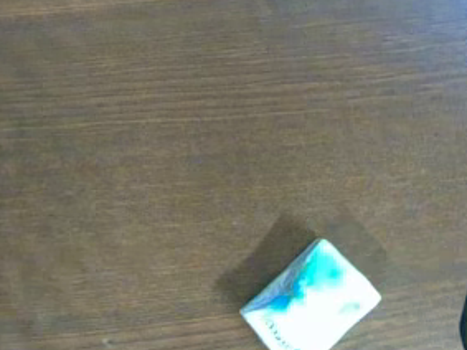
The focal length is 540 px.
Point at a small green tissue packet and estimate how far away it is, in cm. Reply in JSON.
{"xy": [320, 296], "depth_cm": 33.5}
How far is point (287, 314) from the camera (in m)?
0.333
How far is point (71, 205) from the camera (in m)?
0.396
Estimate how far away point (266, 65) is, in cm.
41.8
